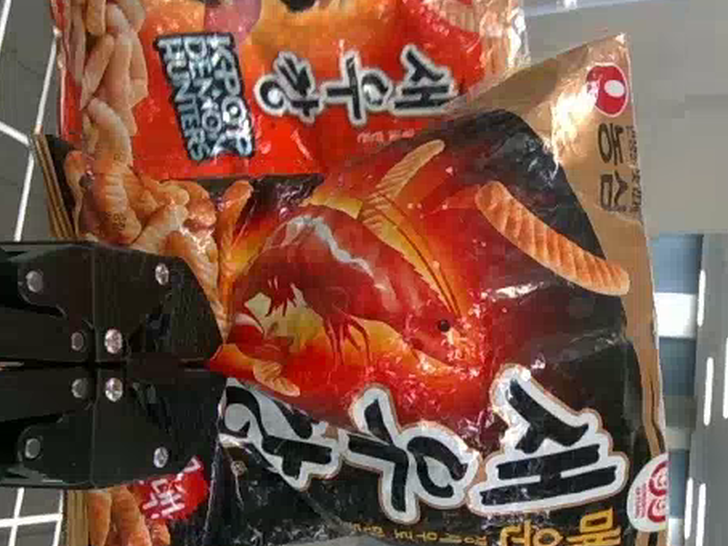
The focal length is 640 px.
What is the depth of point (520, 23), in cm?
27.9
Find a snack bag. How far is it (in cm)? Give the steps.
Location: (198, 77)
Edge pixels: (61, 80), (481, 80)
Span in the image = 481 − 61 = 420 px
Real span ≈ 18.4 cm
Distance = focal length × real span ÷ span in the image = 640 × 18.4 ÷ 420 = 28.0 cm
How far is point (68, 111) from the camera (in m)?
0.28
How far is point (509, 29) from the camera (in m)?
0.28
